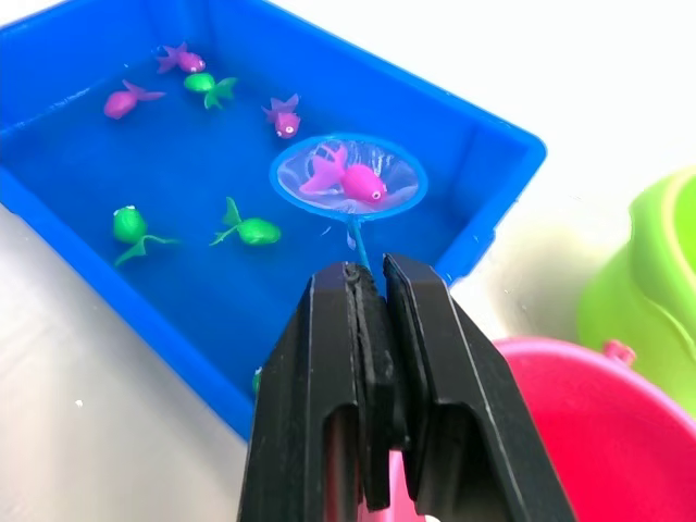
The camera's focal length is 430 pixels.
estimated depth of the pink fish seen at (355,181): 21.8 centimeters
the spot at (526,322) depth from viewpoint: 23.9 centimeters
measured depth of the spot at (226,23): 29.5 centimeters
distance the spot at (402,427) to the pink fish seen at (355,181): 16.8 centimeters
